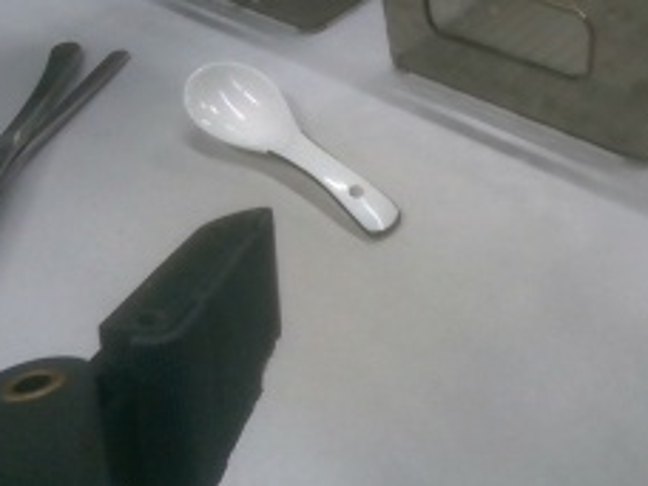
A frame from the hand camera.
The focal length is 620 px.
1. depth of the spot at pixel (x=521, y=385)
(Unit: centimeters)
19.1cm or so.
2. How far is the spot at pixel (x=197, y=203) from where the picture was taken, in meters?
I'd estimate 0.280m.
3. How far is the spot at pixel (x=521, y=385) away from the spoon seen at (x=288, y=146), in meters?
About 0.150m apart.
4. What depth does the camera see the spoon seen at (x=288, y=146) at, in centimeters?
The depth is 28.3cm.
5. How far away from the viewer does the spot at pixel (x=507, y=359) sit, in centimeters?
The camera is 19.8cm from the spot at pixel (x=507, y=359).
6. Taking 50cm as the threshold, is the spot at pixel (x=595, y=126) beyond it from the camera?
No
